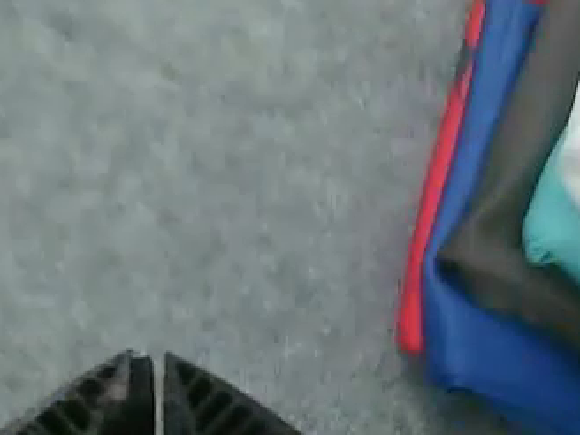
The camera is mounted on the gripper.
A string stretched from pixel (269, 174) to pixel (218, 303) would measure 49 millimetres.
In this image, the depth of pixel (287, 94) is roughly 288 millimetres.
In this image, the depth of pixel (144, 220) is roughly 267 millimetres.
